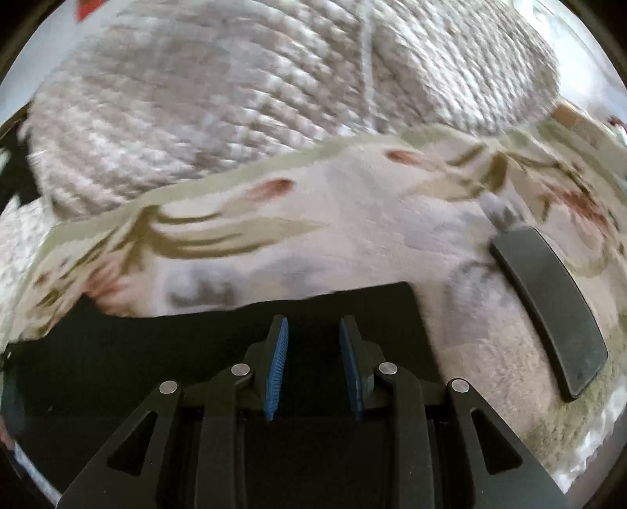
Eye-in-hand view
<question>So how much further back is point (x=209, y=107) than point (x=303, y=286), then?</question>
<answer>About 0.131 m.</answer>
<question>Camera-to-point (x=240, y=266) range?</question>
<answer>Roughly 0.211 m from the viewpoint.</answer>
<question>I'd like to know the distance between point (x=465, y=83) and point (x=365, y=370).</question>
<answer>Best guess: 0.576 m.</answer>
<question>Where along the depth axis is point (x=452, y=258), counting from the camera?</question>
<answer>Point (x=452, y=258) sits about 0.169 m away.</answer>
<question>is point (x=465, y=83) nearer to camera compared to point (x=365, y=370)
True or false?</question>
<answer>False</answer>
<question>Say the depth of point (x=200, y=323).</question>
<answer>I'd say 0.160 m.</answer>
